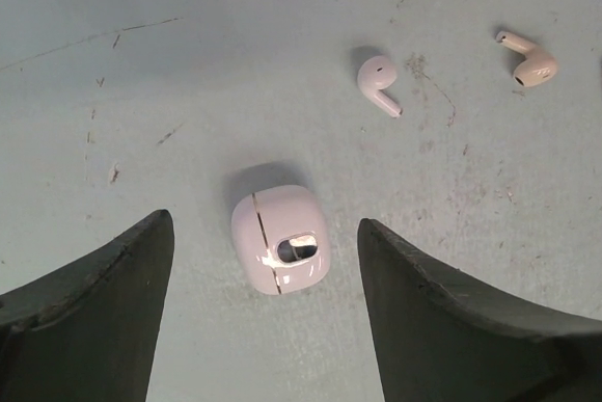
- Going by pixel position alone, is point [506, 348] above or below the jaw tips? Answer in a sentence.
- In the photo, point [506, 348] is below the jaw tips.
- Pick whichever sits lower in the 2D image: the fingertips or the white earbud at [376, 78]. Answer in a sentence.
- The fingertips are lower in the 2D image.
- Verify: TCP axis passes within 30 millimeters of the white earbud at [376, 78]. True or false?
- false
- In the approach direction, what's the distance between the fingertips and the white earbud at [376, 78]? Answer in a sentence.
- The white earbud at [376, 78] is 79 millimeters ahead.
